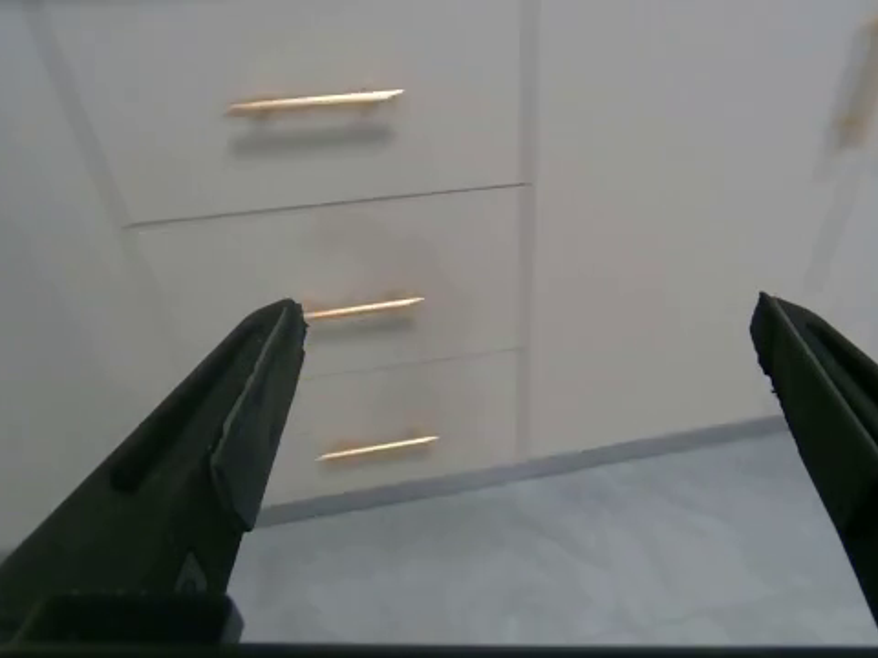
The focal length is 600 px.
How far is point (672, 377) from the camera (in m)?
0.967
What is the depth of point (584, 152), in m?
0.689
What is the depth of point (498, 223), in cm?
71.2
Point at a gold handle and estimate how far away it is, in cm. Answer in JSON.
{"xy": [253, 108], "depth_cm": 56.3}
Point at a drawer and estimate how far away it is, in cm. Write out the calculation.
Pixel: (167, 61)
Opposite edges: (85, 111), (518, 111)
Apparent span = 518 - 85 = 433 px
Real span ~ 41.2 cm
Depth = focal length * real span / apparent span = 600 * 41.2 / 433 = 57.1 cm
